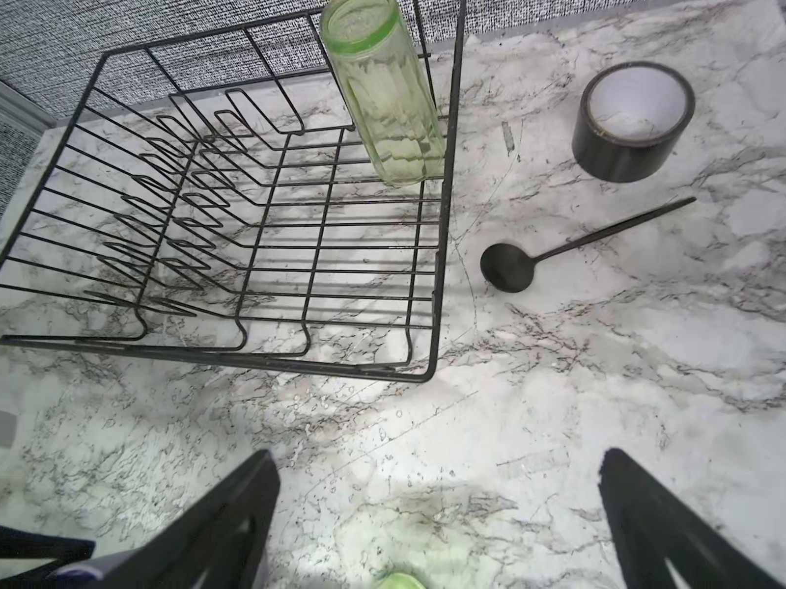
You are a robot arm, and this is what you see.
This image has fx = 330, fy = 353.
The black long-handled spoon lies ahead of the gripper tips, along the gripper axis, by 9.0 inches.
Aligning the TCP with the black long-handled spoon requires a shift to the right.
